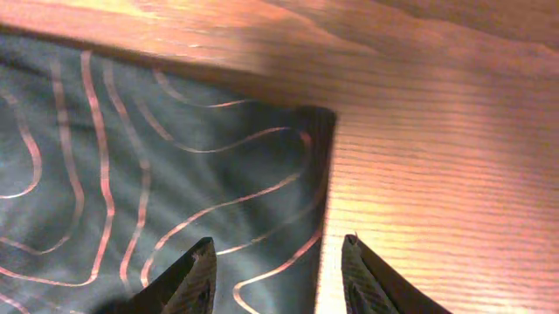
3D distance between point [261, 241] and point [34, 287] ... 0.124 m
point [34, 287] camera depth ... 0.150 m
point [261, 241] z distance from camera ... 0.154 m
